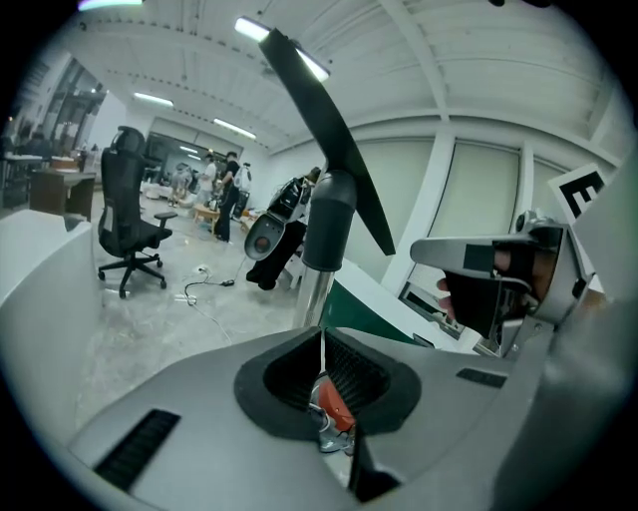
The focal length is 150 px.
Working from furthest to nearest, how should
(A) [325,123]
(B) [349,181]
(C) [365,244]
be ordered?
(C) [365,244] > (B) [349,181] > (A) [325,123]

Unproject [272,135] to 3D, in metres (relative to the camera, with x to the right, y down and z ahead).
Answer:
(-1.302, -3.147, 3.345)

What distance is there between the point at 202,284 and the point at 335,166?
1644mm

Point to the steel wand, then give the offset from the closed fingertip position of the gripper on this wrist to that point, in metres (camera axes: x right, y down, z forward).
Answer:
(314,296), offset (-0.015, -0.010, 0.035)

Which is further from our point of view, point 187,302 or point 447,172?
point 447,172

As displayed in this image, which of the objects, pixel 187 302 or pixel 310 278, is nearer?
pixel 310 278

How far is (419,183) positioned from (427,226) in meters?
0.62

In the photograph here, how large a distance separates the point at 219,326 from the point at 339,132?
4.225ft

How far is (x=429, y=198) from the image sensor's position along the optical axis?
133.7cm

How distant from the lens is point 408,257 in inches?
56.43

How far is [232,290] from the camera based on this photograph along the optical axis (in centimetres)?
136.8

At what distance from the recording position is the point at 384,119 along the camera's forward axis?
65.07 inches

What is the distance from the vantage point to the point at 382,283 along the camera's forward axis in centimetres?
158.6

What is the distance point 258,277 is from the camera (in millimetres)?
1620

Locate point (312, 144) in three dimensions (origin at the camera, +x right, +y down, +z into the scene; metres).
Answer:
(-0.205, -2.532, 3.082)

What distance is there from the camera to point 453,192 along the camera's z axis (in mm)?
1262

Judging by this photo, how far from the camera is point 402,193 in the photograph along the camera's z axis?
1704 millimetres

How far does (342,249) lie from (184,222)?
3687 mm
